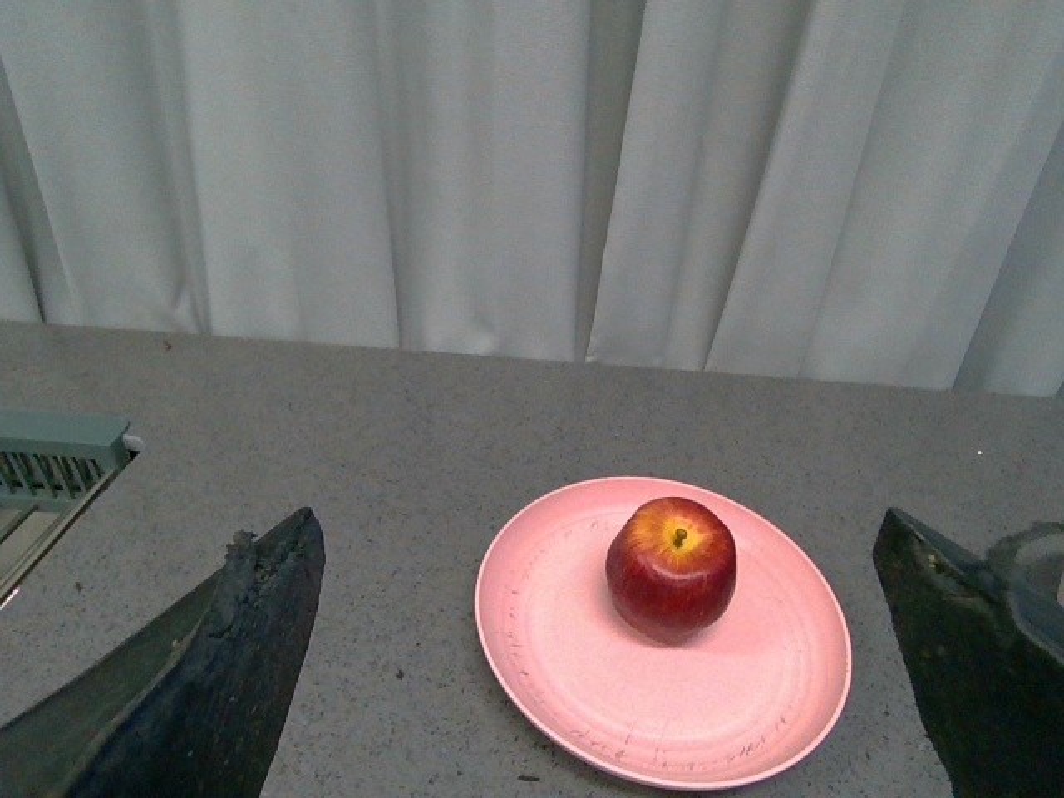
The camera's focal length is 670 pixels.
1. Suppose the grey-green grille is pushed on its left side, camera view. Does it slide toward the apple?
yes
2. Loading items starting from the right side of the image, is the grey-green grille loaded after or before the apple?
after
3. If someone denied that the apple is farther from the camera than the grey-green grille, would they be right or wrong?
right
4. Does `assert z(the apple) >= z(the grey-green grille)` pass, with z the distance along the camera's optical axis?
no
